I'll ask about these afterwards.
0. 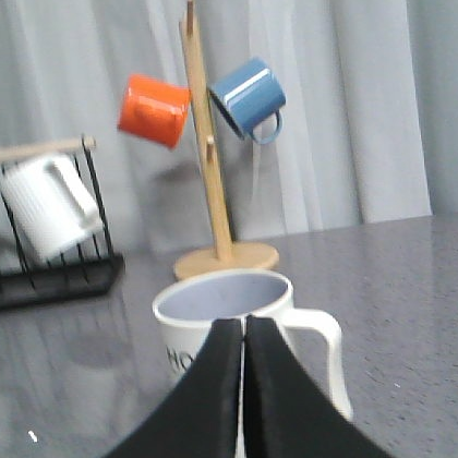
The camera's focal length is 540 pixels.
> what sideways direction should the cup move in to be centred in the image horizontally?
Right.
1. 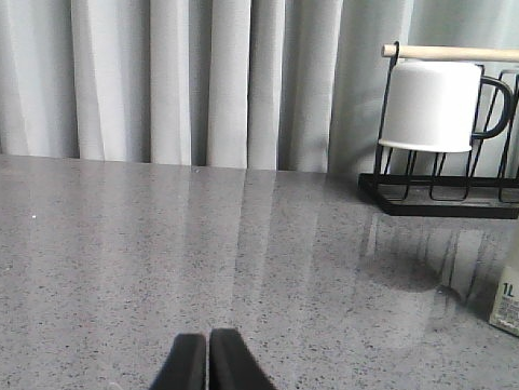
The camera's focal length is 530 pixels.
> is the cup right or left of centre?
Right.
